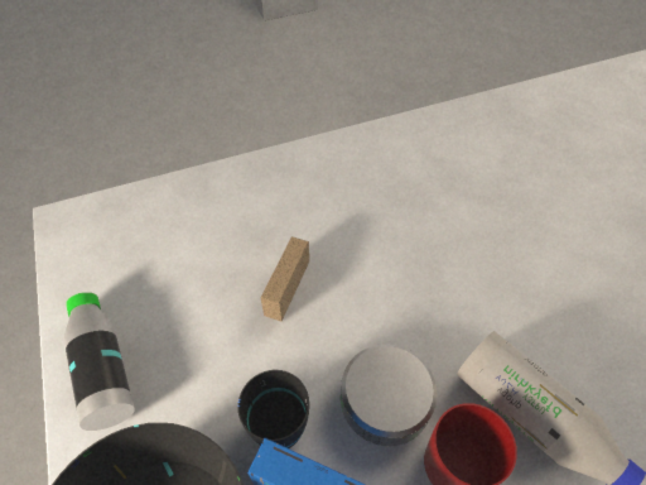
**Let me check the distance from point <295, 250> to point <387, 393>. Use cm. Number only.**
17.2

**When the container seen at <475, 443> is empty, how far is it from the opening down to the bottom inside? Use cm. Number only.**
6.3

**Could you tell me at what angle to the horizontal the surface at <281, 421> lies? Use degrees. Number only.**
0

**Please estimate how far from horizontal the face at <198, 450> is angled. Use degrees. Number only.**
75

